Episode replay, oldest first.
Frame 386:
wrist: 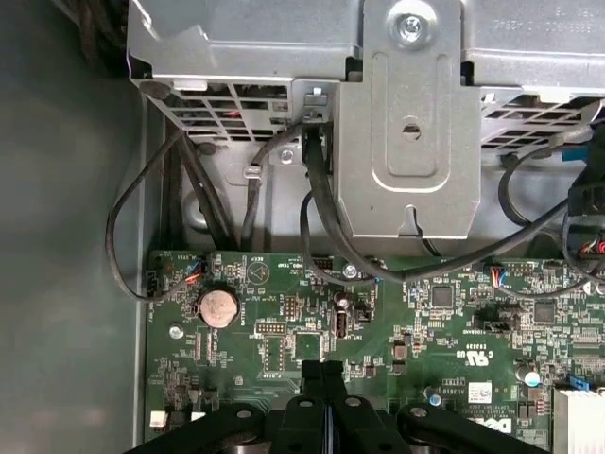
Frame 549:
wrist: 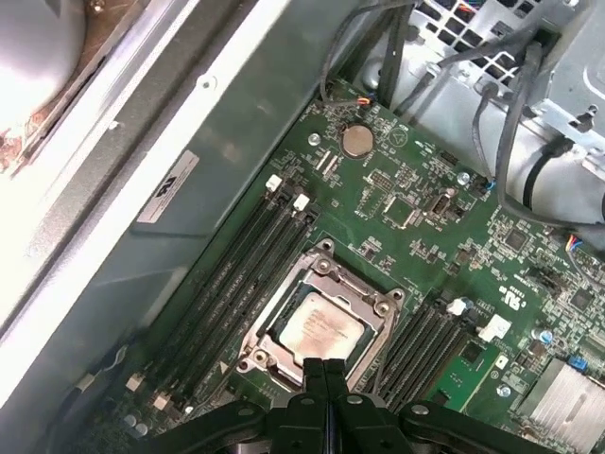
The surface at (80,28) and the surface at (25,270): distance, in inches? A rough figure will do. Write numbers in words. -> Nine inches.
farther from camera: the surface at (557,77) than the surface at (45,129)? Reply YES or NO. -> NO.
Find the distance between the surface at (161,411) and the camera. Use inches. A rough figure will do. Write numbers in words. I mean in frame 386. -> Seven inches.
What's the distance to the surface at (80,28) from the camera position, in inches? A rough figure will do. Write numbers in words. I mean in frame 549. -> Ten inches.
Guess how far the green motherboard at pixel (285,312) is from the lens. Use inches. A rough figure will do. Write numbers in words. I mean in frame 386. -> Eight inches.
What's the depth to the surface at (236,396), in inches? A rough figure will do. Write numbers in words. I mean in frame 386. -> Eight inches.
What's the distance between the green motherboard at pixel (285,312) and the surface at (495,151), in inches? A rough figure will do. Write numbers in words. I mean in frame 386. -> Six inches.
